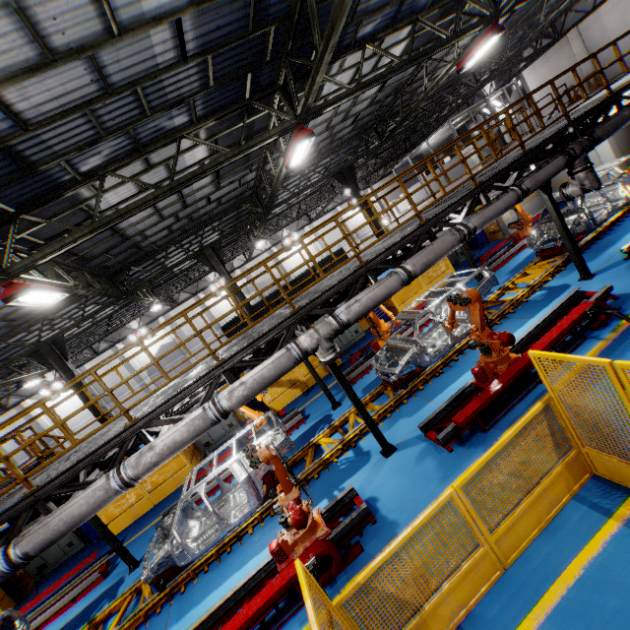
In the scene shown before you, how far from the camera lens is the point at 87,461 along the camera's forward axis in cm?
604

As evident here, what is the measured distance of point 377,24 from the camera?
837 cm

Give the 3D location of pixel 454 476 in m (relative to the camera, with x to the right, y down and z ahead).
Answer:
(2.68, 3.12, 6.07)

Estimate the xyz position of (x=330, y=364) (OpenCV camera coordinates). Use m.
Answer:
(0.35, 1.15, 7.29)

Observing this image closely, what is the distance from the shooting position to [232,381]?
6.74 meters

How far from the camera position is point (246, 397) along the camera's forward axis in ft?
20.6

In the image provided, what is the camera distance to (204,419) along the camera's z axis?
6.07 m

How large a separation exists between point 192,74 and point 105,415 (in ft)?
30.9

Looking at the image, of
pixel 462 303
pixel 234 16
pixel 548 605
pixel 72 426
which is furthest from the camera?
pixel 72 426

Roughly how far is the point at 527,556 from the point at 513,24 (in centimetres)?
2177

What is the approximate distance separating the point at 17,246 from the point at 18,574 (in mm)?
14438

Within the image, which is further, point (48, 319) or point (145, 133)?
point (48, 319)

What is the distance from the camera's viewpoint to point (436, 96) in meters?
19.8

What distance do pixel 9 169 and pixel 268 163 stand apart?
343 inches

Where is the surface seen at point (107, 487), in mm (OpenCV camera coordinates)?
(-3716, 3098, 5648)

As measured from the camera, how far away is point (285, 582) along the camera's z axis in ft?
17.8

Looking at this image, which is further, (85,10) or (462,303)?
(462,303)

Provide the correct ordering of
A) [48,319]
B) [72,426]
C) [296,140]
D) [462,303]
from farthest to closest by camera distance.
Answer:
[72,426] > [48,319] > [296,140] > [462,303]

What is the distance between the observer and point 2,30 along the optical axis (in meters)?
3.73

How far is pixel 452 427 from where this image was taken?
669cm

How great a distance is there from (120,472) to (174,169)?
6497 millimetres

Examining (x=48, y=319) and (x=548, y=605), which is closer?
(x=548, y=605)

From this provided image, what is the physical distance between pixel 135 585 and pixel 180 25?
502 inches
